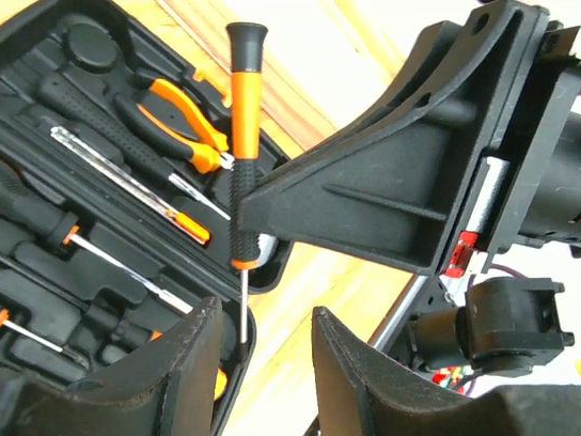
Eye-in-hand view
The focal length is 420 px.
Please report the distance between the fingertips and the pliers at 209,155.

221 millimetres in a straight line.

Please report the left/right offset of the case at 88,40 from the gripper.

For the case at 88,40: 139 millimetres left.

How far forward, along the gripper's axis, is the orange-handled screwdriver at 247,36 from the tips of the jaws?

72 millimetres in the pointing direction.

Give the lateral move that would center the gripper on the orange-handled screwdriver at 247,36.

For the orange-handled screwdriver at 247,36: 8 millimetres left.

